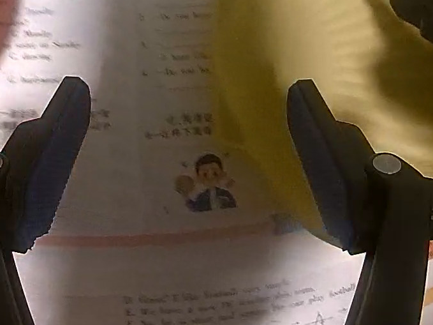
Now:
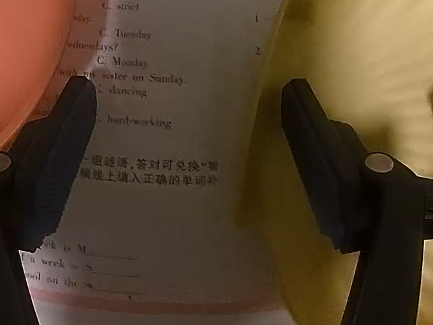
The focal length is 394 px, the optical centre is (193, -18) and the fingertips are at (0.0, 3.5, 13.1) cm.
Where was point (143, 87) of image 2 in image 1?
[48, 53]
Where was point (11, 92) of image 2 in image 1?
out of view
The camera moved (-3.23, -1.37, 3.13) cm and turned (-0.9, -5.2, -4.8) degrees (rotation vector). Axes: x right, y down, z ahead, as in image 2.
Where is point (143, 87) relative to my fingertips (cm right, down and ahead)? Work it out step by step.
Match in image 1: (48, 53)
Lens distortion: too large to triangulate
Depth by eye ≈ 13.3 cm
Right of the camera ≈ -1.7 cm
Down from the camera ≈ 3.7 cm
Offset = (right, down, depth) − fingertips = (-1.7, 3.7, 13.3) − (0.0, 3.5, 13.1) = (-1.7, 0.2, 0.2) cm
If I closed now, would that point be between the fingertips? yes
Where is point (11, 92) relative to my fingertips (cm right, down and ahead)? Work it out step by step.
Match in image 1: out of view, so can't triangulate
Depth by eye ≈ 12.1 cm
Right of the camera ≈ -6.2 cm
Down from the camera ≈ 3.8 cm
Offset = (right, down, depth) − fingertips = (-6.2, 3.8, 12.1) − (0.0, 3.5, 13.1) = (-6.2, 0.3, -1.0) cm
If I closed now, would that point be between the fingertips? no
